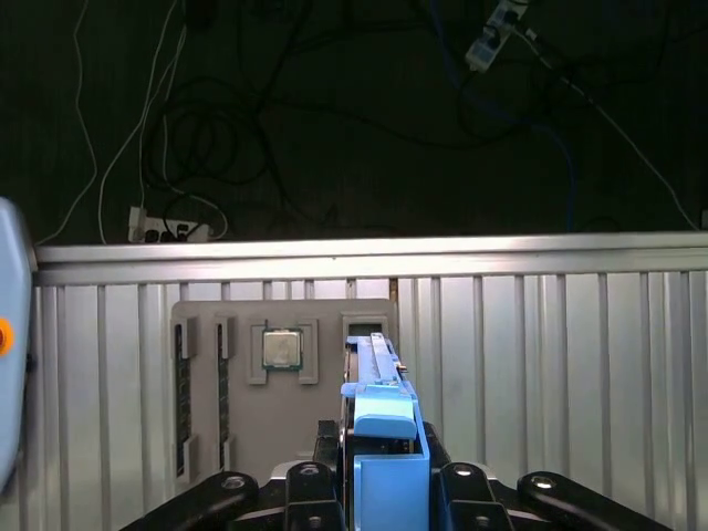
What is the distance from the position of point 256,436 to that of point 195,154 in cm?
105.4

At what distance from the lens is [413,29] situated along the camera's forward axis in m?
1.249

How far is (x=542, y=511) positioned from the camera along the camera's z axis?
0.332ft

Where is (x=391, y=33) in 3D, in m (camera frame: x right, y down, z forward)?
(0.107, -0.683, 1.249)

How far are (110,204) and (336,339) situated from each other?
1133 mm

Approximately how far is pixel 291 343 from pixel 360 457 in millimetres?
282

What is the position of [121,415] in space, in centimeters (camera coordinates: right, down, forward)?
(-22.2, 13.7, 41.4)

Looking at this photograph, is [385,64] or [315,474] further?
[385,64]

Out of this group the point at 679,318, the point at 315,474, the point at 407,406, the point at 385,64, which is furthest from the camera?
the point at 385,64

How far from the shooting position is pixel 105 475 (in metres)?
0.413

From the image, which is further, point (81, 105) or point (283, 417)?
point (81, 105)

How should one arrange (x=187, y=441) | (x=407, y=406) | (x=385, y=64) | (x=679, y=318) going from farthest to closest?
(x=385, y=64) > (x=679, y=318) > (x=187, y=441) > (x=407, y=406)

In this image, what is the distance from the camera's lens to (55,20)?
4.204 feet

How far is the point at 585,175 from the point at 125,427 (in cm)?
130.1

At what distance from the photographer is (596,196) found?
4.137ft

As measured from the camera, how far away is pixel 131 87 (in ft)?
4.170

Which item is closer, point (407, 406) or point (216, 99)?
point (407, 406)

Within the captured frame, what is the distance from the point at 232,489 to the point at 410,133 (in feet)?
4.111

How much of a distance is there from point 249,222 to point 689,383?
1075mm

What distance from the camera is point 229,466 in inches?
15.16

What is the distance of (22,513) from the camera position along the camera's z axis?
16.28 inches

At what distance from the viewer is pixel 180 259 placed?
416 mm

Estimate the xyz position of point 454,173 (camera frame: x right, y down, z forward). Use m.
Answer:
(0.288, -0.283, 1.258)
